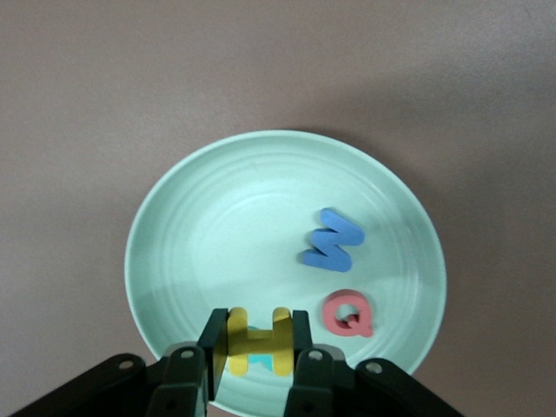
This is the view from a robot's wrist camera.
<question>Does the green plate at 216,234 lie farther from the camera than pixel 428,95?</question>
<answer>Yes</answer>
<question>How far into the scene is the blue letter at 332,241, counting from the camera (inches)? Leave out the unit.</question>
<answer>8.4</answer>
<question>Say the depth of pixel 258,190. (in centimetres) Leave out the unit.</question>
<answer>21.7</answer>
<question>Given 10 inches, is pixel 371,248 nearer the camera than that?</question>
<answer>Yes</answer>
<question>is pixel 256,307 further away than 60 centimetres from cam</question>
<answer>No</answer>
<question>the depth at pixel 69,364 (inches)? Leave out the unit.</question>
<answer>10.8</answer>
